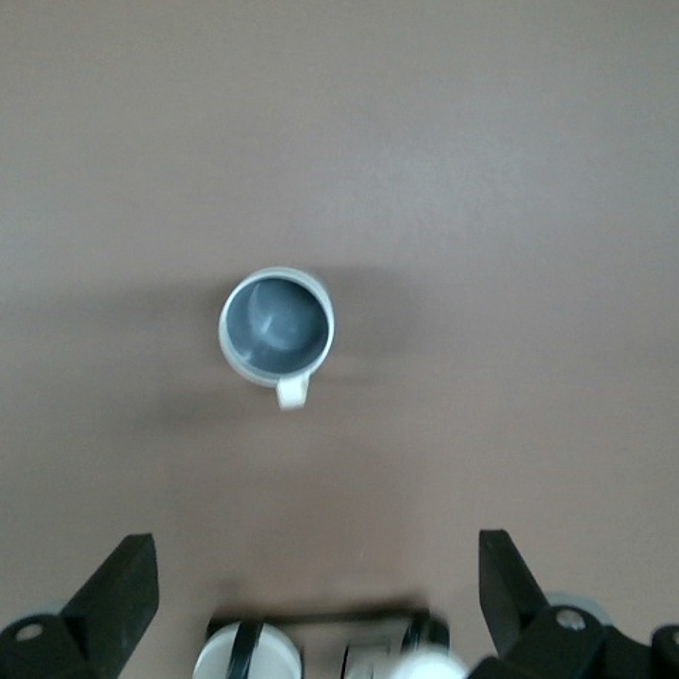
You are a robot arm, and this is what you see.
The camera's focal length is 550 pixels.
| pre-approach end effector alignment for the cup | 5.4 centimeters to the left, 3.3 centimeters up |
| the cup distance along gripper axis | 33.2 centimeters |
